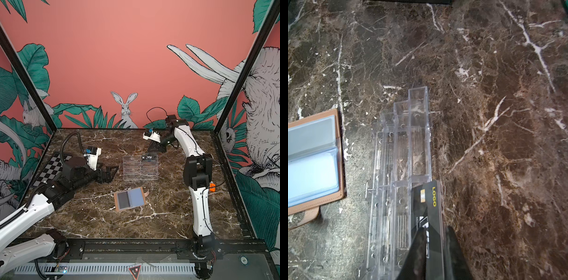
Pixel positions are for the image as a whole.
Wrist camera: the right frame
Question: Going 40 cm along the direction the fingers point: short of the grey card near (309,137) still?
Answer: No.

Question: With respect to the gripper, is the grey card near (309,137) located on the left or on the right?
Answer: Left.

